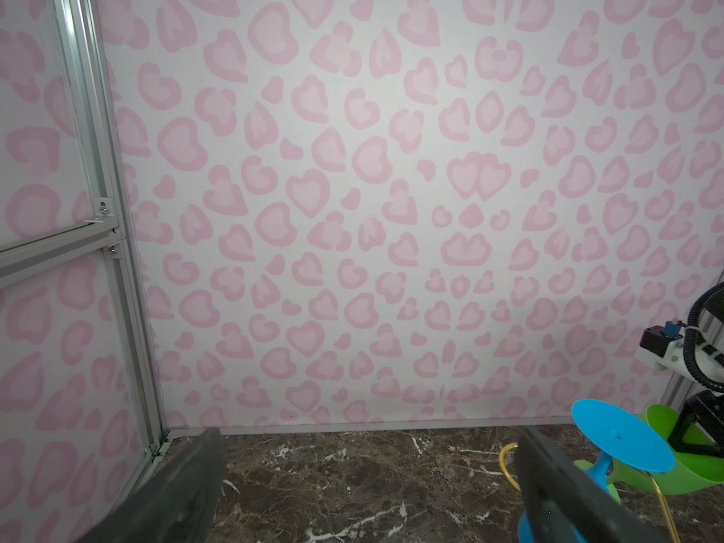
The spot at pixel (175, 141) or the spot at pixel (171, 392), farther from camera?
The farther one is the spot at pixel (171, 392).
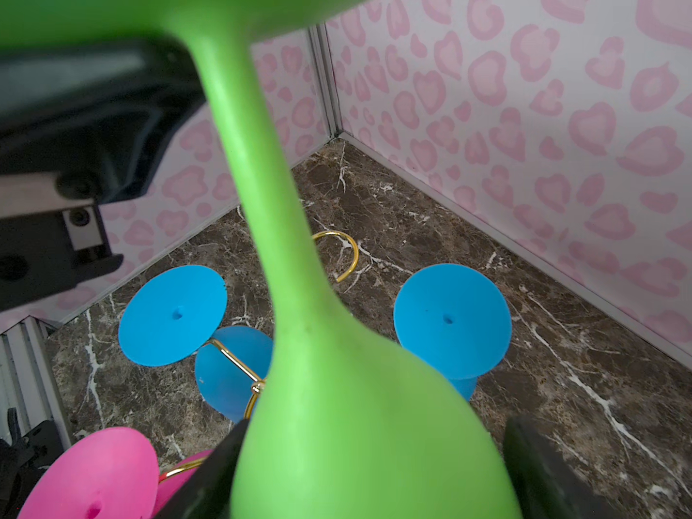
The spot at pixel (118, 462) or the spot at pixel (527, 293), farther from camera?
The farther one is the spot at pixel (527, 293).
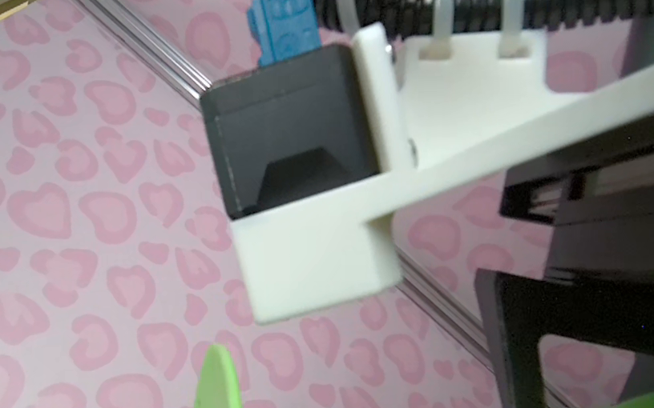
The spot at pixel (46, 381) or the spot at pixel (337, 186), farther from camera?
The farther one is the spot at pixel (46, 381).
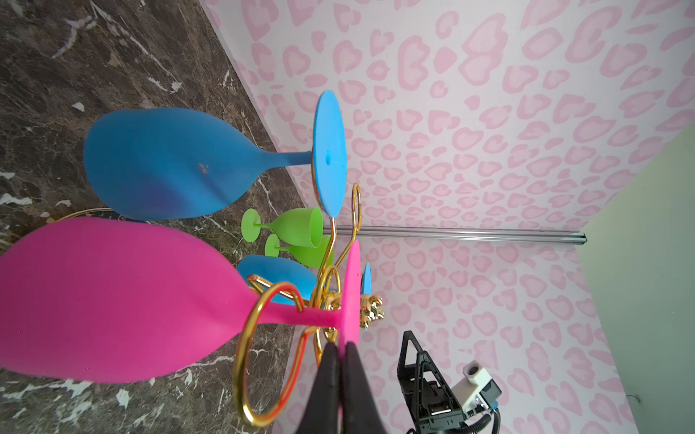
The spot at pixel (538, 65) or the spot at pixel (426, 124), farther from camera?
The farther one is the spot at pixel (426, 124).
